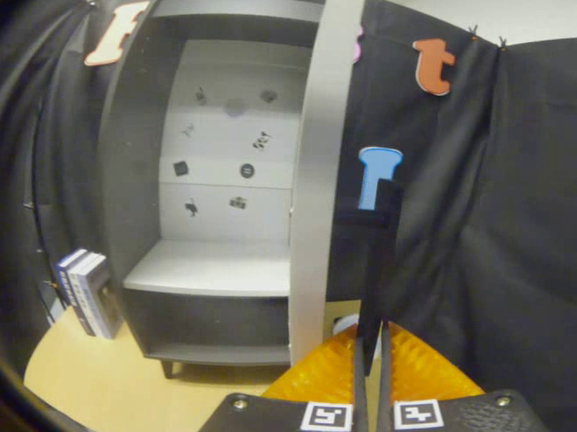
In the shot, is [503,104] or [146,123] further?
[503,104]

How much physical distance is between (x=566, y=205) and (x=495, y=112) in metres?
0.562

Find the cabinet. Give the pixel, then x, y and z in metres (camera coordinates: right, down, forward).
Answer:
(207, 266), at (-0.178, 0.119, 0.590)

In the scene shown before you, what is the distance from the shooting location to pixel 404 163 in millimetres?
1002

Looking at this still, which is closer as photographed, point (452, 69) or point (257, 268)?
point (257, 268)

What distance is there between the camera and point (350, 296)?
1144mm

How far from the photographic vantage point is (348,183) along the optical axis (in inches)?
40.41

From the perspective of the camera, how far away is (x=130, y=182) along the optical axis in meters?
0.517

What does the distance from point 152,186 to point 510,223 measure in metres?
1.147

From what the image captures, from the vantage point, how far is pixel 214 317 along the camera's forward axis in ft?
2.280

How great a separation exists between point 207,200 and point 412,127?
787 millimetres

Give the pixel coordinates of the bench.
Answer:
[114,392]

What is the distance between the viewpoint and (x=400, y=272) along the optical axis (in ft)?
3.699

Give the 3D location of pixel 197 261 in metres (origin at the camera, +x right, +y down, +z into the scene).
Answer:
(-0.207, 0.112, 0.610)

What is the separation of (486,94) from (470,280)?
0.916 meters

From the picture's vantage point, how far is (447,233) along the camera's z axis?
106.0 cm

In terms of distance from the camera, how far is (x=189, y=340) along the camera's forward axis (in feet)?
1.918

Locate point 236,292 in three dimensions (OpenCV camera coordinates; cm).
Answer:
(-9.9, 15.3, 49.5)

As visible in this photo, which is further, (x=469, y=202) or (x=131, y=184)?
(x=469, y=202)
